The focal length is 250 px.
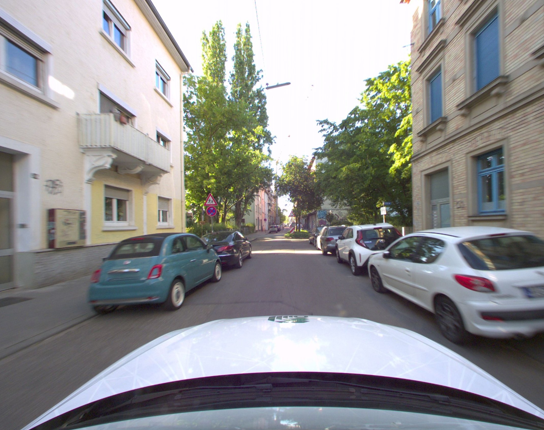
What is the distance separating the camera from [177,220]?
1444cm

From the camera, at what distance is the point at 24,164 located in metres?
6.44

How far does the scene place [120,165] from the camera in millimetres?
9543

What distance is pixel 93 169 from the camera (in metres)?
8.04

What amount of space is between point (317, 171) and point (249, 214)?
15.6 meters

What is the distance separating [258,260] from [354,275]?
15.8 feet

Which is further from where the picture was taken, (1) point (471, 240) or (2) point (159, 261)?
(2) point (159, 261)

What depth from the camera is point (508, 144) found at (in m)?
5.99

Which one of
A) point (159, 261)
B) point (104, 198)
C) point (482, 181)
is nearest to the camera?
point (159, 261)

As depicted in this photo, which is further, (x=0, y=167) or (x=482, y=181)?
(x=482, y=181)

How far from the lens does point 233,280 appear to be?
6.93m

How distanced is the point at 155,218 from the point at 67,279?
17.1ft

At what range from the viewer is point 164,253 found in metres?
4.92

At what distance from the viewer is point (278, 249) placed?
1591cm

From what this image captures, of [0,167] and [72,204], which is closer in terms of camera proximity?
[0,167]

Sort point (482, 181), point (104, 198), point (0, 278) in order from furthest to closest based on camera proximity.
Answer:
point (104, 198)
point (482, 181)
point (0, 278)

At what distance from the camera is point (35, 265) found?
6.31 meters

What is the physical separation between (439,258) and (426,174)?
7.85m

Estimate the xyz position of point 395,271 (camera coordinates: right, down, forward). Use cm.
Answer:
(232, 104, 445)

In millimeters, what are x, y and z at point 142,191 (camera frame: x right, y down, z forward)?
(-5593, -982, 11043)

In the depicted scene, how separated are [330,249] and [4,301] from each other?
10547 millimetres

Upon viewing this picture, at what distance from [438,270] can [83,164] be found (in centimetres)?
964

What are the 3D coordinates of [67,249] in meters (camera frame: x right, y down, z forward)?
(-5.64, 0.96, 7.10)
